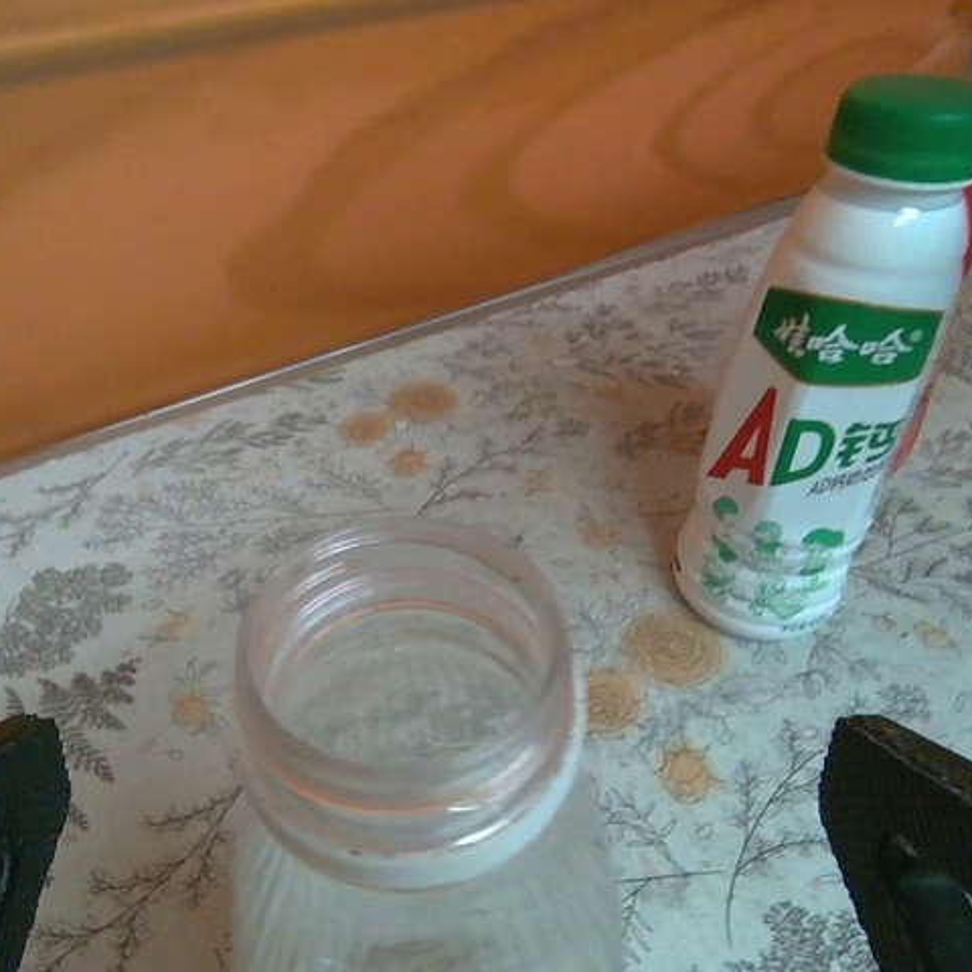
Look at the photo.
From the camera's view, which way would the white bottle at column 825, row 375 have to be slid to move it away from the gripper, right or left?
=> Right.
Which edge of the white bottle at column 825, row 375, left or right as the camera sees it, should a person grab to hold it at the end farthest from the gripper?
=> Right.
